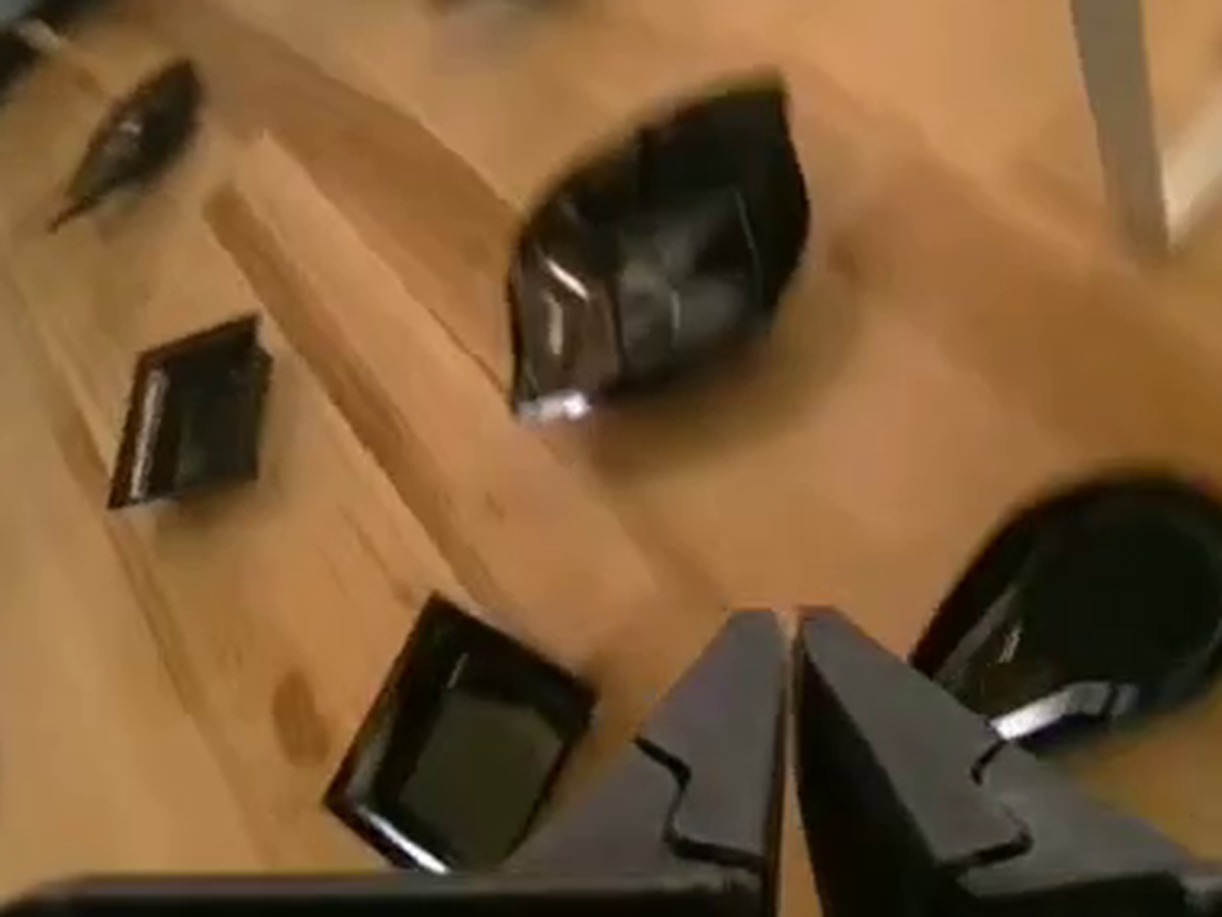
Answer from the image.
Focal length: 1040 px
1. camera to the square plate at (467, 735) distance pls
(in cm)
26.7
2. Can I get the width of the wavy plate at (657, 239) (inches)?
3.4
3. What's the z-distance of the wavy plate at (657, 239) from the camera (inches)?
10.8
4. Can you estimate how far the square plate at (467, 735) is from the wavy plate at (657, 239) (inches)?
5.4
